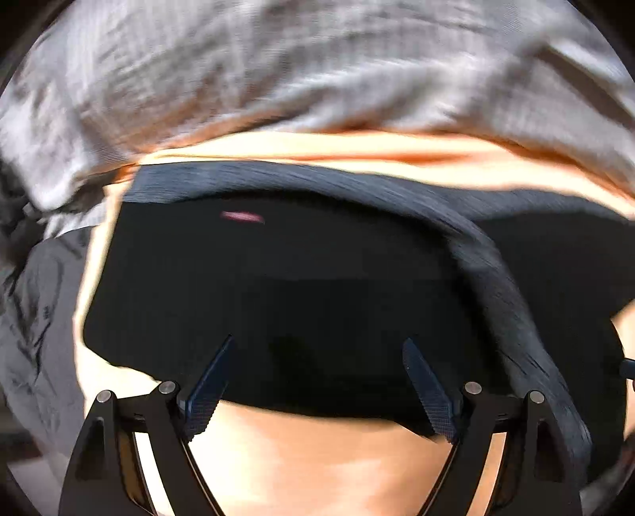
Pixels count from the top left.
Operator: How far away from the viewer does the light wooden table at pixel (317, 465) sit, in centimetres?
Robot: 12.6 cm
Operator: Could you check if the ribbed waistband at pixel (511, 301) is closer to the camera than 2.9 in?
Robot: No
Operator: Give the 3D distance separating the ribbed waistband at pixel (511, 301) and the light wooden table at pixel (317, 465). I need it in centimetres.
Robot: 18.1 cm
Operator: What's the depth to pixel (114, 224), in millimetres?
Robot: 185 mm
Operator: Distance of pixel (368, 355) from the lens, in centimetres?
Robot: 13.9 cm
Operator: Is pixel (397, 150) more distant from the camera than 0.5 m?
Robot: No
